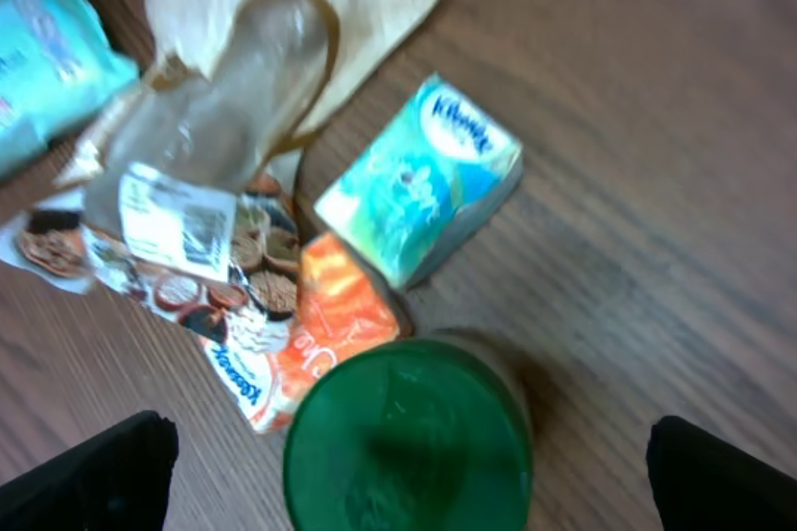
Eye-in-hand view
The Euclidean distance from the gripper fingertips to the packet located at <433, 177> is one hundred nine millimetres.
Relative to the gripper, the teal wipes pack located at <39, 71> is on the left.
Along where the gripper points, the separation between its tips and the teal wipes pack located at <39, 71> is one hundred eighty-six millimetres.
